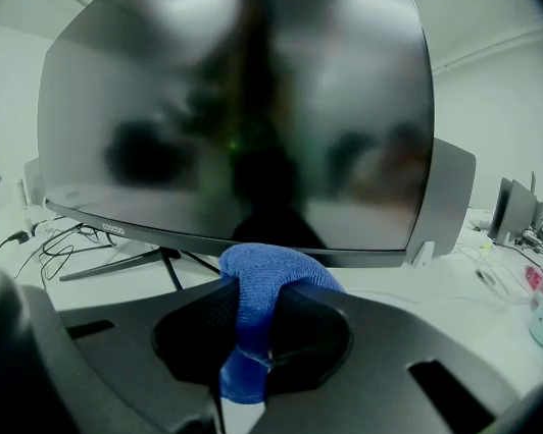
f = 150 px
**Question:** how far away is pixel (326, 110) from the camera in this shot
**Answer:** Somewhere near 0.094m.

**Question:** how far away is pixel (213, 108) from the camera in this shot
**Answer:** Somewhere near 0.092m.

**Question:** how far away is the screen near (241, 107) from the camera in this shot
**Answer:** Somewhere near 0.093m.

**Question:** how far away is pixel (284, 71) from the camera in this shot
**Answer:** Somewhere near 0.084m.

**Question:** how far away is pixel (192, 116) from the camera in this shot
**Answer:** Somewhere near 0.093m.

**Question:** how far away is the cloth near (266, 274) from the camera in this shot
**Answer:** Somewhere near 0.088m.

